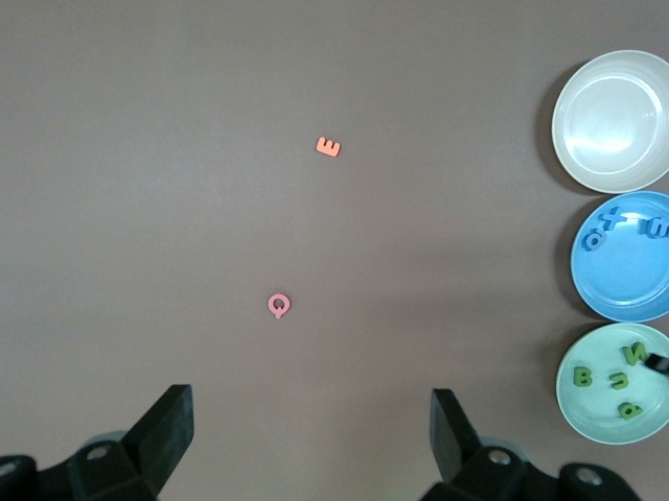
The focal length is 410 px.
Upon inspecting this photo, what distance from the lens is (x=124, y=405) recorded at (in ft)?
2.151

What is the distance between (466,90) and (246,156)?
13.39 inches

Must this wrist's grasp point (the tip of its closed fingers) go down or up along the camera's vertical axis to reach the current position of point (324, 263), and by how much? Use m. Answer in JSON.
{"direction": "up", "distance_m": 0.049}

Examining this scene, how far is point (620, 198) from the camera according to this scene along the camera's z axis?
59.0 cm

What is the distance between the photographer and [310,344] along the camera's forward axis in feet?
2.104

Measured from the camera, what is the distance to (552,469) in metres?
0.665

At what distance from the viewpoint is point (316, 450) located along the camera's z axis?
0.664 m

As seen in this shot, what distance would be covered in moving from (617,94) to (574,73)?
2.71 inches

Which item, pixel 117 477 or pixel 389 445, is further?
pixel 389 445

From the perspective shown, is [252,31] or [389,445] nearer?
[252,31]

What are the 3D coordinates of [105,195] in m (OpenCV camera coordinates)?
(-0.355, -0.091, 0.614)

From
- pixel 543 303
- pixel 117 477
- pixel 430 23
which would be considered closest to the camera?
pixel 117 477

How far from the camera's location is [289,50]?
587 mm

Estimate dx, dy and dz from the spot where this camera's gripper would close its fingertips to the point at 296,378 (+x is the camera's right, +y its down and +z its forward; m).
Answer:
(-0.056, 0.136, 0.484)

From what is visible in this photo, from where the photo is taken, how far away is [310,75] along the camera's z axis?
0.591 m

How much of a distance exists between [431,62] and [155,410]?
1.965ft

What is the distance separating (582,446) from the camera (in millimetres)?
659

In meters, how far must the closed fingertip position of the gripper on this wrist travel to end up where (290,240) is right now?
0.469

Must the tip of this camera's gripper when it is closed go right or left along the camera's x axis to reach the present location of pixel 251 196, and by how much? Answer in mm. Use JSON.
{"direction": "left", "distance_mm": 120}

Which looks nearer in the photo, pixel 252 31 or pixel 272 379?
pixel 252 31

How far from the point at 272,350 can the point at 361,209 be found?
0.262m

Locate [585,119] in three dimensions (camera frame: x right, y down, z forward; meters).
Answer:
(0.365, -0.200, 0.591)

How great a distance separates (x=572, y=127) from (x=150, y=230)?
652mm

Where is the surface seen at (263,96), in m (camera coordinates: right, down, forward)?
(-0.109, -0.234, 0.595)

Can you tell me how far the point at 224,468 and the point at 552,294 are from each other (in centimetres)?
60.2

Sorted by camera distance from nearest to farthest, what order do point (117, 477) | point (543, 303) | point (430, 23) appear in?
1. point (117, 477)
2. point (430, 23)
3. point (543, 303)

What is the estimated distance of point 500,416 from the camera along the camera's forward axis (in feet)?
2.146
